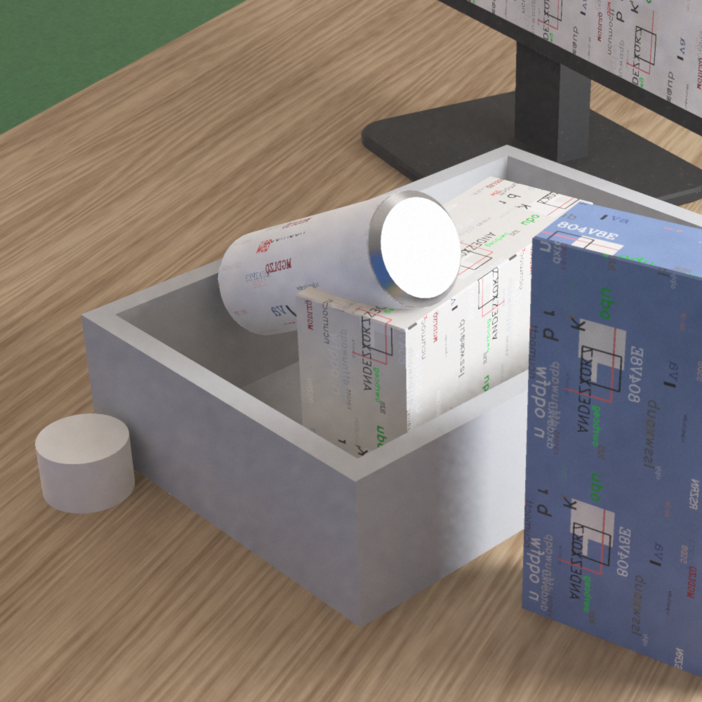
The straight-line distance between the cylinder located at <85, 462> and the can located at <343, 260> is 156 mm.
From the lens, pixel <656, 374> is about 577 mm away.
Of the can located at <343, 260> and pixel <294, 414>, the one sitting further away is pixel <294, 414>.
